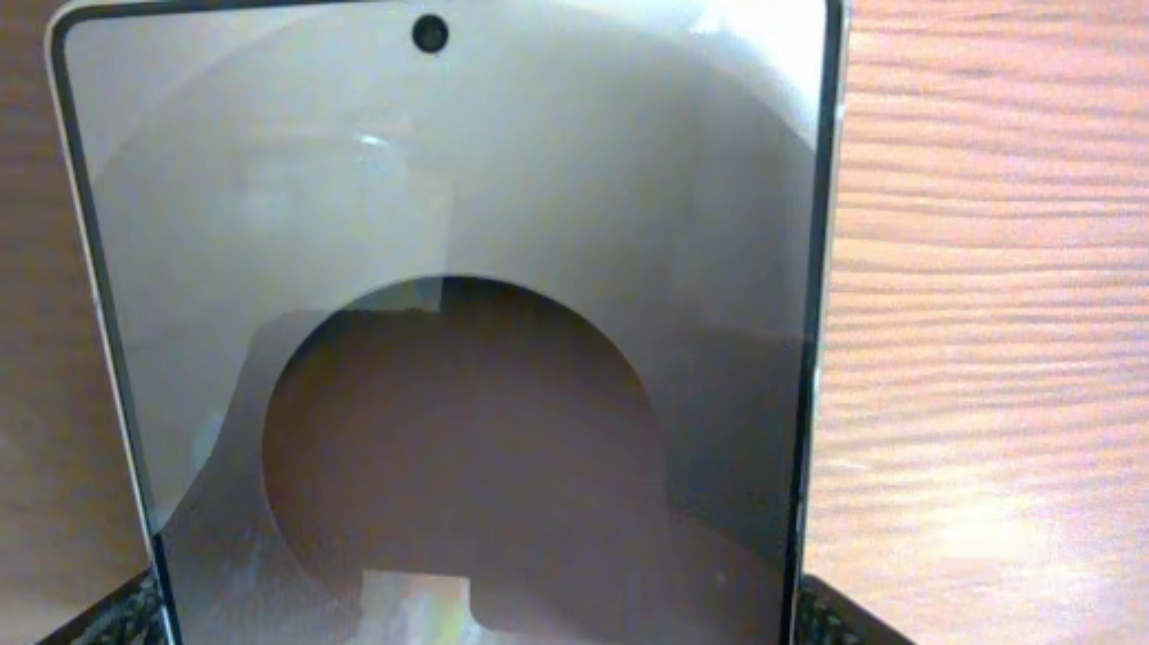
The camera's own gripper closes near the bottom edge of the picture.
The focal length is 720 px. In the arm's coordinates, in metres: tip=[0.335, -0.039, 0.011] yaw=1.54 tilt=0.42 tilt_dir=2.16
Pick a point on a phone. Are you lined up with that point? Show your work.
Phone: pixel (453, 185)
Where the gripper would land: (491, 614)
Gap right in the image ≈ -0.008 m
Gap up in the image ≈ 0.055 m
Image right, in the arm's axes = (cos(yaw), sin(yaw)) = (cos(1.54), sin(1.54)) = (0.031, 1.000)
Image up, in the arm's axes = (-sin(yaw), cos(yaw)) = (-1.000, 0.031)
Move = gap right · image right + gap up · image up = -0.008 · (0.031, 1.000) + 0.055 · (-1.000, 0.031) = (-0.055, -0.006) m
New position = tip + move = (0.335, -0.039) + (-0.055, -0.006) = (0.280, -0.045) m
Length of the move = √((-0.055)² + (-0.006)²) = 0.055 m
Lined up (within 0.02 m)? 0.055 ≥ 0.02, so no
